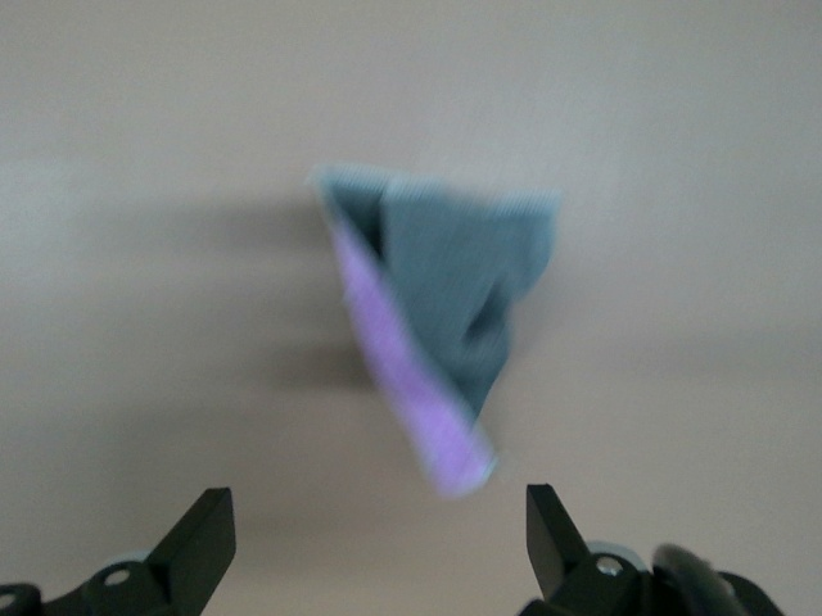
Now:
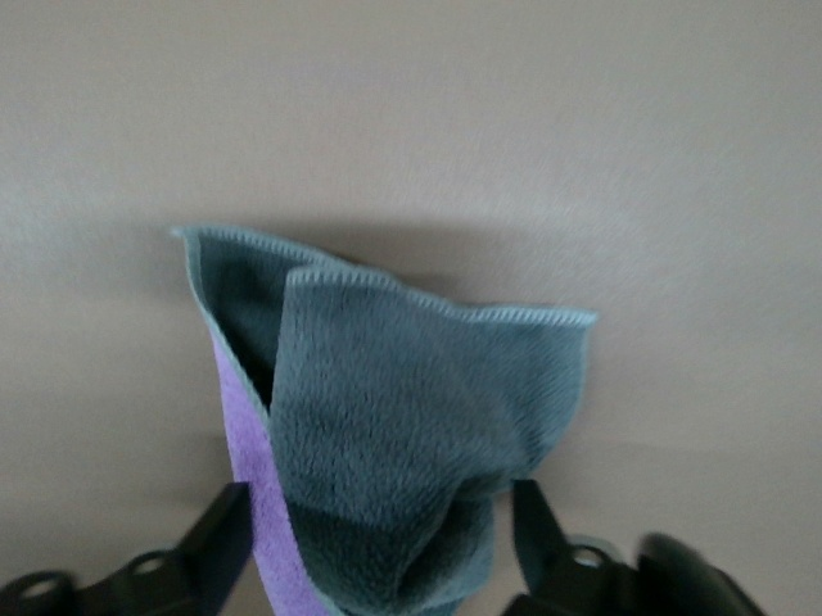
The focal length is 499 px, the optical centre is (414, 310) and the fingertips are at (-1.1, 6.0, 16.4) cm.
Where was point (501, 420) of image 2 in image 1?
[511, 257]
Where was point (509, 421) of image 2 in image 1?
[515, 259]
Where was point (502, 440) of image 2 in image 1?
[513, 265]
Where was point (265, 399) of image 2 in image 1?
[381, 258]
